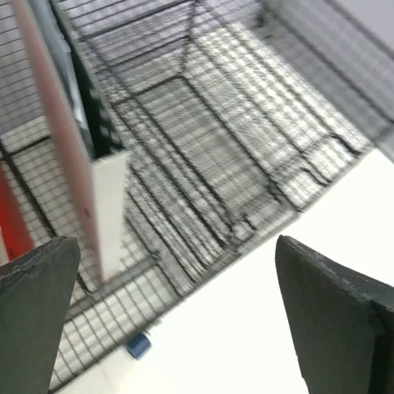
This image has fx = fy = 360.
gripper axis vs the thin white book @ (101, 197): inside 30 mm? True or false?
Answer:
False.
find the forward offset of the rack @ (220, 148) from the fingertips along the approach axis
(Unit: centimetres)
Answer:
Around 32.9 cm.
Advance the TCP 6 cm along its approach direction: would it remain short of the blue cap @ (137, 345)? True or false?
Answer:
False.
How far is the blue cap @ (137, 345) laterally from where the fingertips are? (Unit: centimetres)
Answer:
4.5 cm left.
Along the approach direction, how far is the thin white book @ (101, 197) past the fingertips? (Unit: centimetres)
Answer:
Around 3.6 cm.
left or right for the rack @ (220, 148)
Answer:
Right.
